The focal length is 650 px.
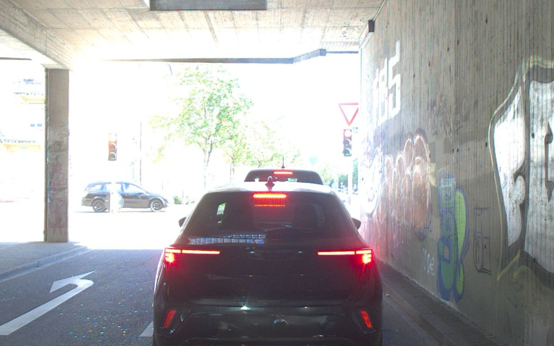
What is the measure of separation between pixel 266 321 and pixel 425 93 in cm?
584

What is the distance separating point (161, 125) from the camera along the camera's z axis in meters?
56.1

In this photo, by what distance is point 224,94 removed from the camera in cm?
6128

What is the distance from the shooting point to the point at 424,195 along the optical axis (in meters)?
9.37

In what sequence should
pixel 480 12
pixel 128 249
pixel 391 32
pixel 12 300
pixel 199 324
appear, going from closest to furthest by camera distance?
pixel 199 324
pixel 480 12
pixel 12 300
pixel 391 32
pixel 128 249

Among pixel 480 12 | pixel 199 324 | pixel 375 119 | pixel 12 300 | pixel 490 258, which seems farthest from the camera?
pixel 375 119

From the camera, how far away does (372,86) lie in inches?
564

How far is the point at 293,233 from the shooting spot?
15.2 feet

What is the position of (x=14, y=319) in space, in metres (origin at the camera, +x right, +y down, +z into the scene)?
(-2.95, 1.57, 7.34)

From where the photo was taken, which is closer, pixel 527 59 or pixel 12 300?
pixel 527 59

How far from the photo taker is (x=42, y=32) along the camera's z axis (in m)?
14.0

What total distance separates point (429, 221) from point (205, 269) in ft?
16.9

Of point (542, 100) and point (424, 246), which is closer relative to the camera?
point (542, 100)

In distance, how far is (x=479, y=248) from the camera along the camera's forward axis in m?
6.84

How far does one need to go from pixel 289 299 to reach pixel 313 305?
0.61ft

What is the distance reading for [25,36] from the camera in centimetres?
1301

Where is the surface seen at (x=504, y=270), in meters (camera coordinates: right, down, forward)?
(2.19, 0.89, 6.12)

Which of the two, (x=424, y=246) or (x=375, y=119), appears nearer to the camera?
(x=424, y=246)

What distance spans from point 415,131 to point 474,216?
122 inches

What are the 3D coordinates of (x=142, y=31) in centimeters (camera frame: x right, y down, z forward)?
(-301, -303, 1464)

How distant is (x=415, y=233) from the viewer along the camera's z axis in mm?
10020

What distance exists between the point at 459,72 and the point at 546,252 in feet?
9.62

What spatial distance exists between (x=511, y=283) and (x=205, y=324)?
2.99 metres
